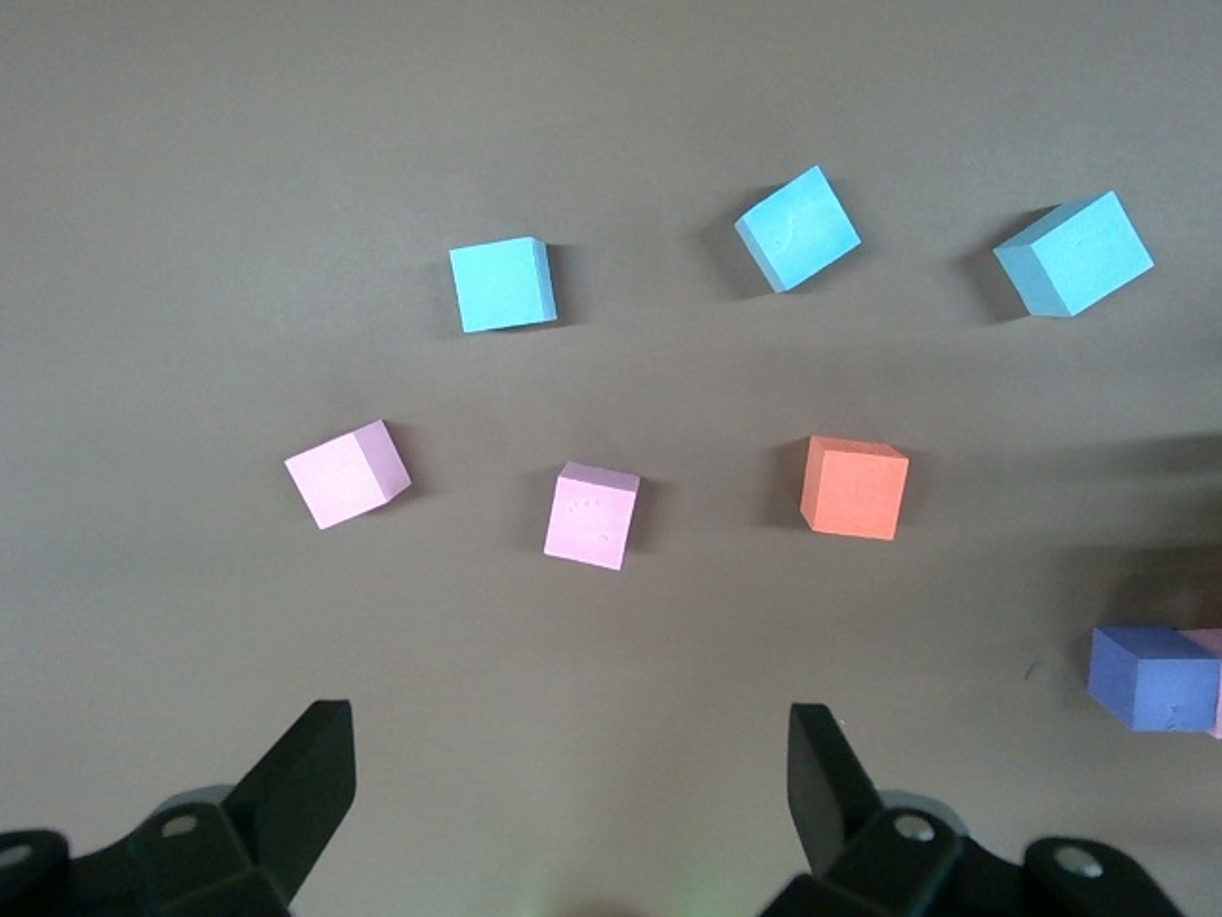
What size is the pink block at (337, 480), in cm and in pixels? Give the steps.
Physical span ≈ 7.9 cm
Opposite edges: (303, 497), (396, 452)
Span in the image = sqrt((396 - 303)^2 + (497 - 452)^2) = 103 px
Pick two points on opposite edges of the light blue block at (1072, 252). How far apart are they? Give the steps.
Physical span ≈ 7.2 cm
Opposite edges: (1049, 212), (1099, 300)
Span in the image = sqrt((1099 - 1049)^2 + (300 - 212)^2) = 101 px
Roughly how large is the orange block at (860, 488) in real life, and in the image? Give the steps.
Physical span ≈ 6.9 cm
Opposite edges: (805, 482), (902, 494)
Span in the image = sqrt((902 - 805)^2 + (494 - 482)^2) = 98 px
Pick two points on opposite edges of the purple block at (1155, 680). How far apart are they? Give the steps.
Physical span ≈ 8.1 cm
Opposite edges: (1155, 627), (1155, 730)
Span in the image = 730 - 627 = 103 px
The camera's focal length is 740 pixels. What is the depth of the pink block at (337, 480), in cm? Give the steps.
Depth = focal length * physical span / span in the image = 740 * 7.9 / 103 = 56.8 cm
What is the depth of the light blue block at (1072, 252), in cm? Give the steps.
Depth = focal length * physical span / span in the image = 740 * 7.2 / 101 = 52.8 cm
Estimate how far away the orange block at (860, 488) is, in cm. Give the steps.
Depth = focal length * physical span / span in the image = 740 * 6.9 / 98 = 52.1 cm
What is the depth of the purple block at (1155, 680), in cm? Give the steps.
Depth = focal length * physical span / span in the image = 740 * 8.1 / 103 = 58.2 cm
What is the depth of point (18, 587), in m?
0.669
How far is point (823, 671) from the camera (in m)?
0.635
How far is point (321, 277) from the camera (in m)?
0.591
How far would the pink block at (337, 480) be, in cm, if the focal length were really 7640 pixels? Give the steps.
Depth = focal length * physical span / span in the image = 7640 * 7.9 / 103 = 586.0 cm
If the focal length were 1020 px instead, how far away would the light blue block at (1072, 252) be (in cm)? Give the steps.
Depth = focal length * physical span / span in the image = 1020 * 7.2 / 101 = 72.7 cm
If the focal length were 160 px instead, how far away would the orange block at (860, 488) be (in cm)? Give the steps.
Depth = focal length * physical span / span in the image = 160 * 6.9 / 98 = 11.3 cm
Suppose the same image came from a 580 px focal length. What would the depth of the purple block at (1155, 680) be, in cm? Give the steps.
Depth = focal length * physical span / span in the image = 580 * 8.1 / 103 = 45.6 cm
